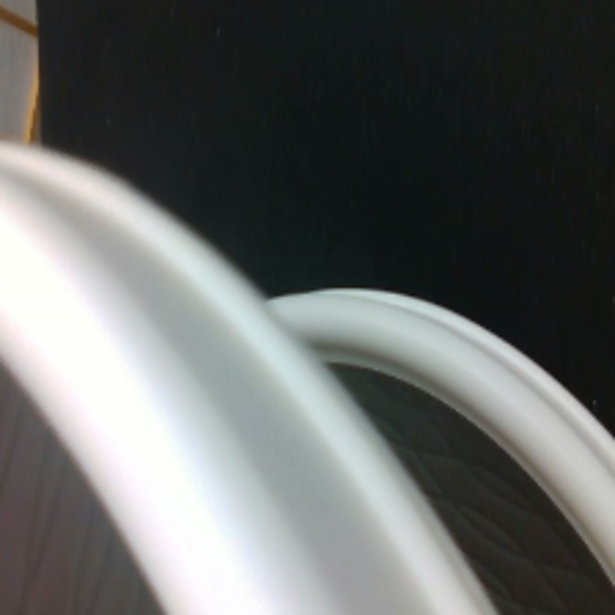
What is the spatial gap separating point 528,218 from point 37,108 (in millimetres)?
482

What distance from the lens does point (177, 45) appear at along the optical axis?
321 millimetres

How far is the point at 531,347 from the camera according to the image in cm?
23.0

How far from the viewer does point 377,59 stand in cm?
26.7

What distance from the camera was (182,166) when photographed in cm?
31.4

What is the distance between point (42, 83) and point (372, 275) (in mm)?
213

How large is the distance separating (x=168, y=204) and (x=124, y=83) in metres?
0.05

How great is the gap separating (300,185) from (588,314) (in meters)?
0.12

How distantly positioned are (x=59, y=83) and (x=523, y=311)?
0.26 metres

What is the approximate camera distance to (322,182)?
0.28 metres

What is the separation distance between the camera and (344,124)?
27.2 cm

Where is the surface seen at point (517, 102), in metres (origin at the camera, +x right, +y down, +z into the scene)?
(0.070, -0.048, 0.238)

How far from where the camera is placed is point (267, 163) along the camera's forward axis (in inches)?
11.41

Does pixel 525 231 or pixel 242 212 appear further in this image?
pixel 242 212

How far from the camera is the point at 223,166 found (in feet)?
0.99

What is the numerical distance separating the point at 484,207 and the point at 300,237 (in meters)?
0.08

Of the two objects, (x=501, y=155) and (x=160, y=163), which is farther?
(x=160, y=163)

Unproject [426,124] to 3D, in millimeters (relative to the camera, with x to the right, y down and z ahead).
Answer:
(41, -46, 254)

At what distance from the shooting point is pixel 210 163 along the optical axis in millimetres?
306

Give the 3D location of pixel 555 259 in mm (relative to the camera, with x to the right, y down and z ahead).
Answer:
(80, -11, 228)

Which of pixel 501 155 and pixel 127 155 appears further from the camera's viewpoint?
pixel 127 155
